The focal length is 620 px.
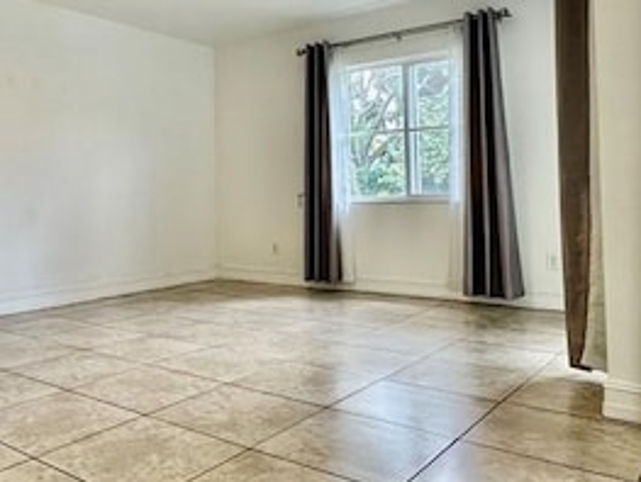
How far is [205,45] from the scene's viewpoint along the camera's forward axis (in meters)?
6.22

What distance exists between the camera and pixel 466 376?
3.17 metres

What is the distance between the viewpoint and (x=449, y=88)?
17.2 feet

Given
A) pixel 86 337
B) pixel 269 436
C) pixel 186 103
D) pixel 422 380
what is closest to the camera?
pixel 269 436

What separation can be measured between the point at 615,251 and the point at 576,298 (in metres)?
0.53

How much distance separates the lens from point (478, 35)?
486cm

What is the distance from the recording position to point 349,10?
543 centimetres

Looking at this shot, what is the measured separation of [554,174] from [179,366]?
10.3 ft

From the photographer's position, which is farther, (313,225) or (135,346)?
(313,225)

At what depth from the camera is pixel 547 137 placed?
16.1 feet

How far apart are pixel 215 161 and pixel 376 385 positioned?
4.05 m

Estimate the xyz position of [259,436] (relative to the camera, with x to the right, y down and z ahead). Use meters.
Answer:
(-0.24, 0.69, 2.28)

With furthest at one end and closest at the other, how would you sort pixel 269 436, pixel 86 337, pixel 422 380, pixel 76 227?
pixel 76 227 > pixel 86 337 > pixel 422 380 > pixel 269 436

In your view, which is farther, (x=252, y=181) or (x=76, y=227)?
(x=252, y=181)

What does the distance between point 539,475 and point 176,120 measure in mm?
4736

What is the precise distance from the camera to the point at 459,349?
371cm

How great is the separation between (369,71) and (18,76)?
10.1 feet

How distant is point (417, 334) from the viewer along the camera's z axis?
4.05 meters

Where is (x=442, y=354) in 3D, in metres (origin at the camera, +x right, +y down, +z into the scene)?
(0.60, 0.58, 3.59)

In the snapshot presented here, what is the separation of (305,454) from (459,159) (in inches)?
137

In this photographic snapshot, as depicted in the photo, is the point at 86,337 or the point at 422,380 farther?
the point at 86,337

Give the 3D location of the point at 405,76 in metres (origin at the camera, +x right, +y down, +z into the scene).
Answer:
(0.69, -1.46, 5.49)

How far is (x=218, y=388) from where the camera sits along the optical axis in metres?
2.81
